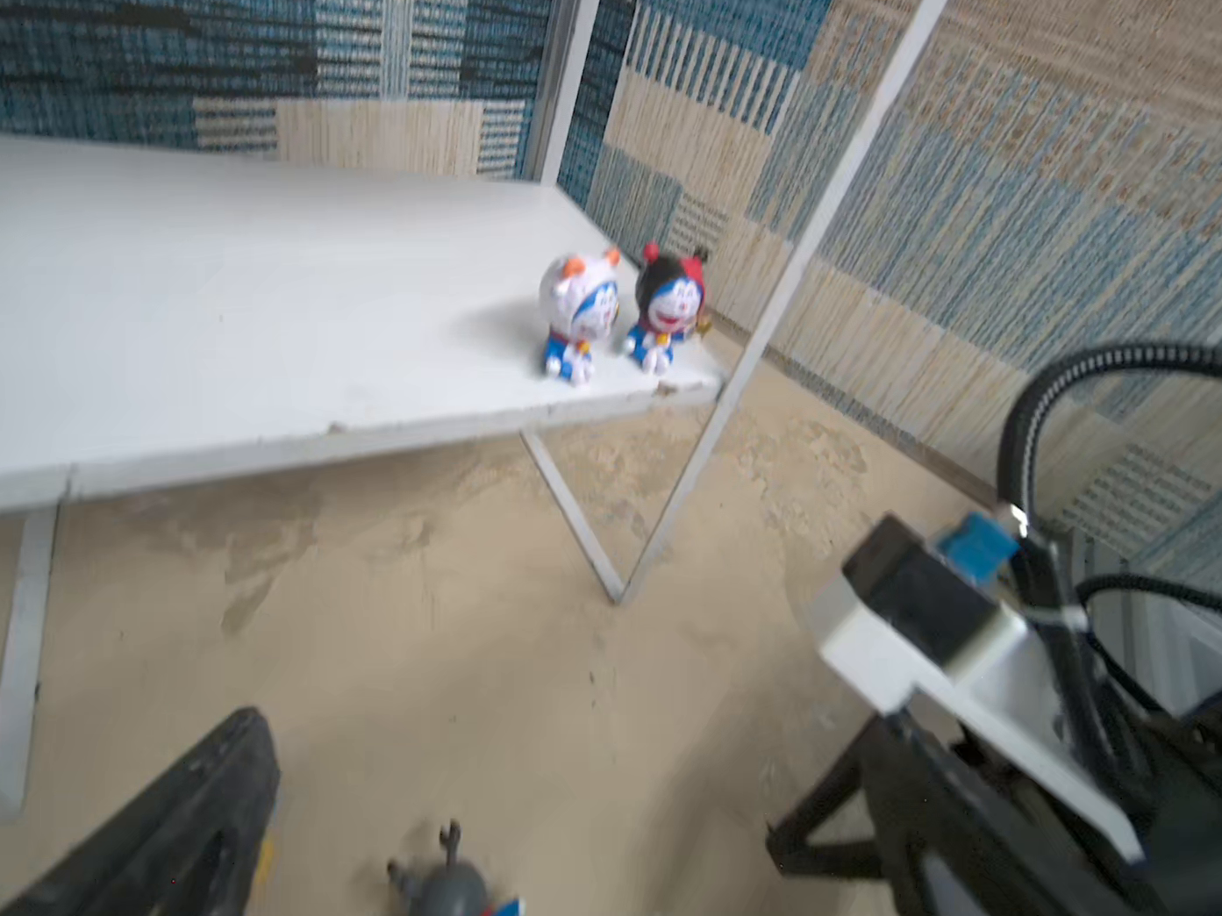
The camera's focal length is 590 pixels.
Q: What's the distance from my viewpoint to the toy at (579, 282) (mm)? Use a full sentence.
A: The depth of the toy at (579, 282) is 209 mm.
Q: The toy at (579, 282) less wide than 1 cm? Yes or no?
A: No
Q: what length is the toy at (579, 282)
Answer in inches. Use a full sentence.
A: Measured along its longest side, the toy at (579, 282) is about 1.9 in.
